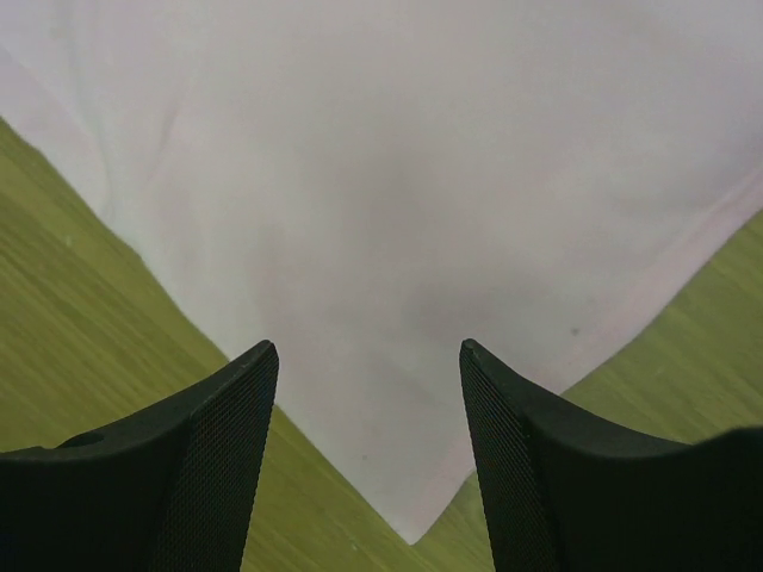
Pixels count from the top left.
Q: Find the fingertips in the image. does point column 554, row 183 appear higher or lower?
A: In the image, point column 554, row 183 appears higher than the fingertips.
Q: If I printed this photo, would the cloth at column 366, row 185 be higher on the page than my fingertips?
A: Yes.
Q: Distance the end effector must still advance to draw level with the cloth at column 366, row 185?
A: 97 mm more.
